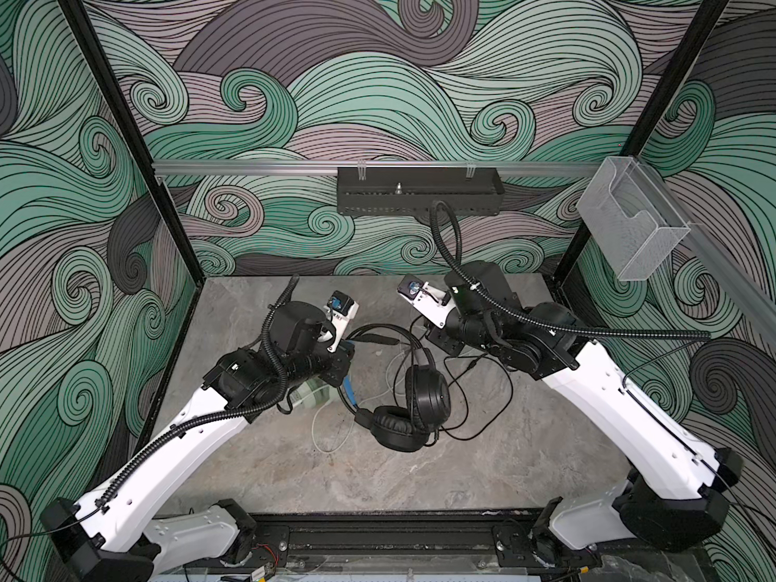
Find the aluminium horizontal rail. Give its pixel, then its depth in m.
(169, 168), 0.968 m
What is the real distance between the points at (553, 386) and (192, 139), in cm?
96.5
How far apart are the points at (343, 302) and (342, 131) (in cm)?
53.3
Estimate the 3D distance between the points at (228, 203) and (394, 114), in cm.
52.5
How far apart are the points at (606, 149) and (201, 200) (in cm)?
109.2
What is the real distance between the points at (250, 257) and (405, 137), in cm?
59.9
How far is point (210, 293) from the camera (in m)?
1.208
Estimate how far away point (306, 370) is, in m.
0.560
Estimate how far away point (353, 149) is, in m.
0.972
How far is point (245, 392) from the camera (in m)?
0.457
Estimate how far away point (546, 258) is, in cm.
124.9
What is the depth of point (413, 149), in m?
0.971
